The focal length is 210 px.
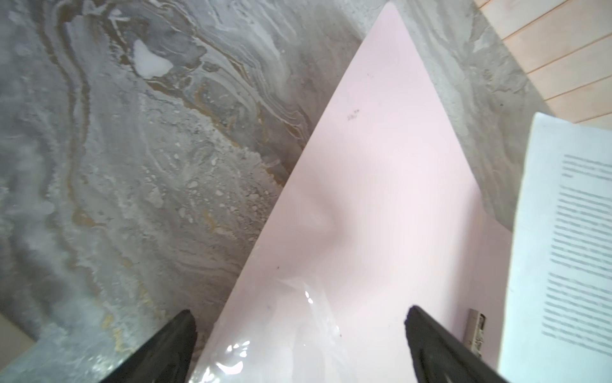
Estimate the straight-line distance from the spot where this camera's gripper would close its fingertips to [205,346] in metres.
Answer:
0.074

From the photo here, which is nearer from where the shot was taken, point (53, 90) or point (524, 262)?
point (53, 90)

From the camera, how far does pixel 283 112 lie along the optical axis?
16.1 cm

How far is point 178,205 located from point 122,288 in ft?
0.163

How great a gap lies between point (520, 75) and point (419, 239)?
1.065 feet

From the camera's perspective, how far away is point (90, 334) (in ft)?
0.362

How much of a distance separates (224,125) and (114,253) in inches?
3.65

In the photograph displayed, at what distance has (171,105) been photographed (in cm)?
13.2

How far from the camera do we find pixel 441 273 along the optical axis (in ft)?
0.671

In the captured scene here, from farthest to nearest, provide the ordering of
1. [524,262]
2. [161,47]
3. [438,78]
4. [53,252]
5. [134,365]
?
[438,78] → [524,262] → [161,47] → [53,252] → [134,365]

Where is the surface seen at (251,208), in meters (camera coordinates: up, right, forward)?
(-0.007, -0.033, 0.147)

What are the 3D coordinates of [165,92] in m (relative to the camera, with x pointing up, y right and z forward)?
(0.060, -0.082, 0.131)

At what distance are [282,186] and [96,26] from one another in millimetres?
135

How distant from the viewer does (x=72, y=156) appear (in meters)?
0.112

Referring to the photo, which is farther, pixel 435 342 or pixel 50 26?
pixel 50 26

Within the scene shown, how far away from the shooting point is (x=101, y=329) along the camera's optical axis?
0.112 m

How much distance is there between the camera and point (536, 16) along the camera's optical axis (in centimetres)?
29.8

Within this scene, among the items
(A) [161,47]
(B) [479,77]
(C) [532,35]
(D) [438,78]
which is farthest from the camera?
(C) [532,35]

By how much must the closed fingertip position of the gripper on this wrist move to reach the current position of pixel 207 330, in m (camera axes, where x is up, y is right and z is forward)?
(-0.025, -0.055, 0.038)

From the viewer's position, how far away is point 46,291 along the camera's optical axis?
105mm

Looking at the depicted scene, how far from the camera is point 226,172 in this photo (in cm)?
14.2

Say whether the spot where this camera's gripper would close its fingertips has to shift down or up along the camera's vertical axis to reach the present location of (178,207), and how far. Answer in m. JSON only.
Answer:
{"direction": "up", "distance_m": 0.046}

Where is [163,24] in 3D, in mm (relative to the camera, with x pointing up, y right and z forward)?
(100, -85, 133)

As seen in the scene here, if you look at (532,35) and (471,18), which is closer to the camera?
(471,18)

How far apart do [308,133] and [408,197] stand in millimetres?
100

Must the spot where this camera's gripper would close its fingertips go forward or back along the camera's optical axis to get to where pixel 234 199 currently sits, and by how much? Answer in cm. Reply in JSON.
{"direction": "forward", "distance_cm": 4.9}

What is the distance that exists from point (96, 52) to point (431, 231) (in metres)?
0.271
